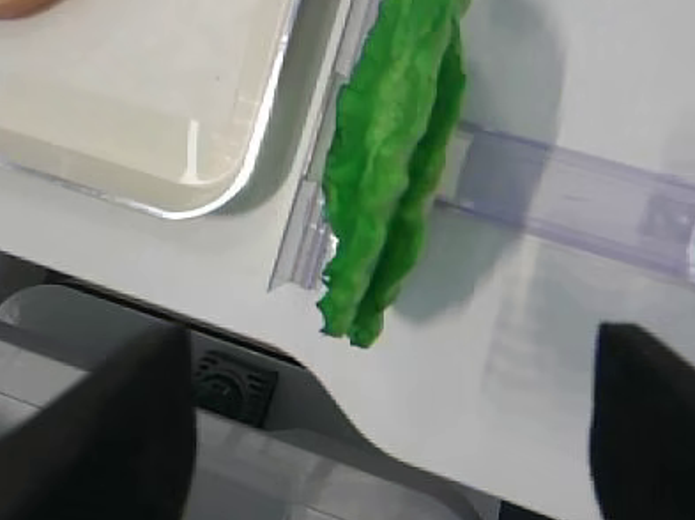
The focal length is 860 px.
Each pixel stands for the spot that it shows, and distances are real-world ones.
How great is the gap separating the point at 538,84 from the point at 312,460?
0.367m

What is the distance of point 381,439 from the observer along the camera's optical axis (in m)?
0.334

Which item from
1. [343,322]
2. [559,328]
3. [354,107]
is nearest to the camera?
[343,322]

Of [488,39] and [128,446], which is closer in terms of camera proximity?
[128,446]

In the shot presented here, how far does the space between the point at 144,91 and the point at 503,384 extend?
0.586ft

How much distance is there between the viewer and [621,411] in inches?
4.23

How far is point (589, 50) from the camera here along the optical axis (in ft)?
1.002

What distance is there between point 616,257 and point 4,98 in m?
0.247

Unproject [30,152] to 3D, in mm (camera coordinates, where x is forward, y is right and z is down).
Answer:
(341, -122, -42)

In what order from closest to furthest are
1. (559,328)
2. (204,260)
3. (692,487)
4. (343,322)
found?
(692,487) → (343,322) → (559,328) → (204,260)

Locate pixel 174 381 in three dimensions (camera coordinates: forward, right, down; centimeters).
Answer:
(11.3, -2.2, 1.5)

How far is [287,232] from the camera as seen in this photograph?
33.5cm

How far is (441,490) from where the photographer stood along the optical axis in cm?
60.0

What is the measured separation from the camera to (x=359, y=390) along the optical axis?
0.334 m

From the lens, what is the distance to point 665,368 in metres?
0.102

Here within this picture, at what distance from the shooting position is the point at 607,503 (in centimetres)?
11.6

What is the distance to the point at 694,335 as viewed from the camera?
307 mm

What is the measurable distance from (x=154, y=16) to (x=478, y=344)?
0.582 ft

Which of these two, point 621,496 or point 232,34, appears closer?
point 621,496

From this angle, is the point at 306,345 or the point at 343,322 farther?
the point at 306,345

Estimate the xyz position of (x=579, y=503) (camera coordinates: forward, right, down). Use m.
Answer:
(0.321, 0.085, 0.089)

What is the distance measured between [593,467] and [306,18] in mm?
242

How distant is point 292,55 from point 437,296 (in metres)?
0.107
